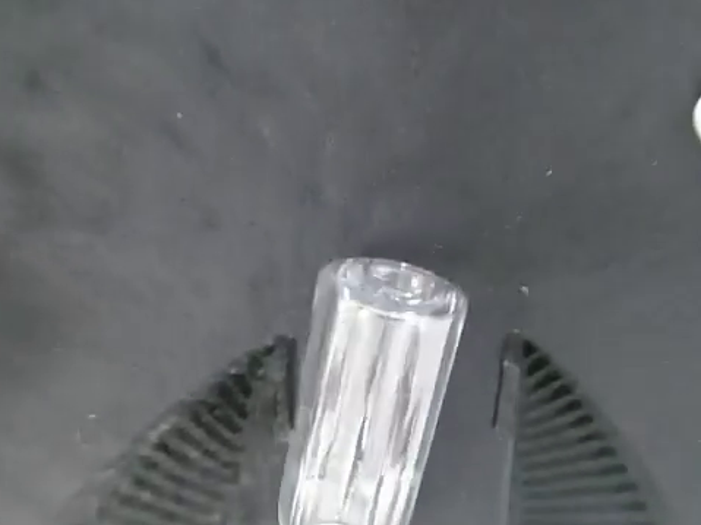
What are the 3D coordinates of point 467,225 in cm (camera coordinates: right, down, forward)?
(3.6, -1.1, 20.2)

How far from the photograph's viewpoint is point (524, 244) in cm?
20.4

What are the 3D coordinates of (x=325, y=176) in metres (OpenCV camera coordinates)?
(-0.007, -0.026, 0.196)

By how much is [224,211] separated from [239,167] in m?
0.01

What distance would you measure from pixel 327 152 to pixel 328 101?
0.01 m

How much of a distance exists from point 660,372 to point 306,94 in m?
0.14

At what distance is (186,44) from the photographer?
0.614 feet

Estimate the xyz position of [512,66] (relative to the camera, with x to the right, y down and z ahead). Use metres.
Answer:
(0.046, -0.055, 0.188)

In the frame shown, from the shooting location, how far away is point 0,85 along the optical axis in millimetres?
193

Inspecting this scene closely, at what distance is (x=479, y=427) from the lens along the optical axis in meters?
0.23

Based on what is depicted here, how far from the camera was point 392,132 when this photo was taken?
0.19m

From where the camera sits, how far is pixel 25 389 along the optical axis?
22.4cm

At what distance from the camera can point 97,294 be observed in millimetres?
212

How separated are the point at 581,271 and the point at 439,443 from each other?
0.251 ft

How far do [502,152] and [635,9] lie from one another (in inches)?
2.02

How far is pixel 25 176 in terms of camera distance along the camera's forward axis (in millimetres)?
202

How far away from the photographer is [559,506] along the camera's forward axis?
0.284ft

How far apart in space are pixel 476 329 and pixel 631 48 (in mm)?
94
